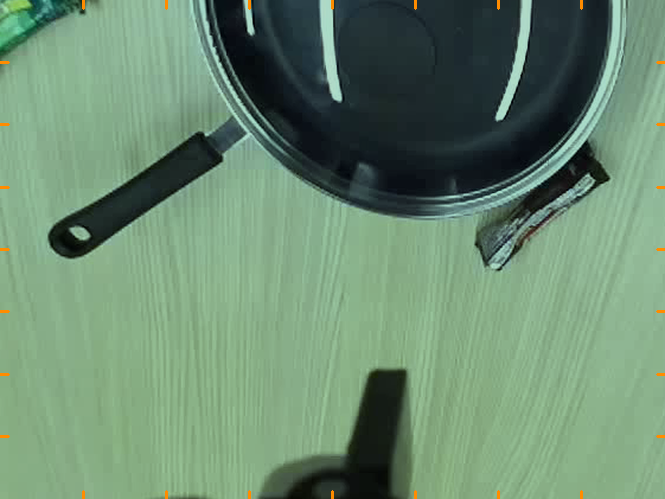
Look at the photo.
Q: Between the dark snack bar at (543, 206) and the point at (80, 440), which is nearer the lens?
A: dark snack bar at (543, 206)
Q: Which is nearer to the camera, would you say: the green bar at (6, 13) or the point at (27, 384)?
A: green bar at (6, 13)
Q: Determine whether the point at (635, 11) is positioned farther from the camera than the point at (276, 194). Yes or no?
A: No.
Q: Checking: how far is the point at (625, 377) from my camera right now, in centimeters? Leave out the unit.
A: 73.1
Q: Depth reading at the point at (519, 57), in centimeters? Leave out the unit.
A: 60.9
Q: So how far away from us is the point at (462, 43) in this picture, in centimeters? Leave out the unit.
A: 61.6
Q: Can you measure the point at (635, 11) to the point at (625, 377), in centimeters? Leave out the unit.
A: 32.3
